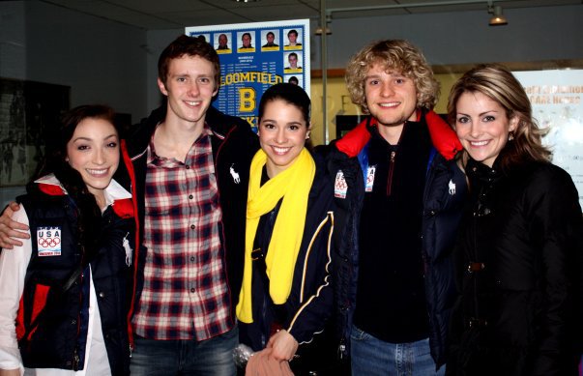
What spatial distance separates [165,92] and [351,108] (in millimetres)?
4475

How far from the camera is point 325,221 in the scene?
210 cm

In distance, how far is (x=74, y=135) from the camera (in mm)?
2080

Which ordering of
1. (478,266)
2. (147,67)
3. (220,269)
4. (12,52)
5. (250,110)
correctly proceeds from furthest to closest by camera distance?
(147,67) > (12,52) > (250,110) > (220,269) > (478,266)

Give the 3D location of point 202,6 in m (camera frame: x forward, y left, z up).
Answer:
(6.59, 1.11, 2.27)

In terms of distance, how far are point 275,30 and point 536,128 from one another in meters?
1.67

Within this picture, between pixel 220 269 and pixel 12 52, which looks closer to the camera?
pixel 220 269

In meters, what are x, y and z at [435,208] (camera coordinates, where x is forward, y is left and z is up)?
(1.98, -0.54, -0.08)

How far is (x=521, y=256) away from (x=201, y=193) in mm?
1248

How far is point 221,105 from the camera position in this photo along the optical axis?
10.5 ft

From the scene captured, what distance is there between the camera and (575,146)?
345cm

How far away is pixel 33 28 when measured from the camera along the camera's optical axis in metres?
6.46

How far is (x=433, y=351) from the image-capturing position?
201 centimetres

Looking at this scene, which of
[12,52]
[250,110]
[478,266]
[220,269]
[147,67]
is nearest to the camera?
[478,266]

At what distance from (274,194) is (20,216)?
93 cm

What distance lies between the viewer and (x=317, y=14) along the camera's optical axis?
7.18m

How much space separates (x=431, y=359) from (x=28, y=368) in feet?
4.92

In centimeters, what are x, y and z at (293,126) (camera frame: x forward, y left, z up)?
(219, -1, 26)

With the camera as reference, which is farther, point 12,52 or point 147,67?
point 147,67

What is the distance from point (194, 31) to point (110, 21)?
5.05m

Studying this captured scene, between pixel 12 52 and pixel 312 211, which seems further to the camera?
pixel 12 52

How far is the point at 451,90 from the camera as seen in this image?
83.7 inches

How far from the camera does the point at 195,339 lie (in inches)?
85.4
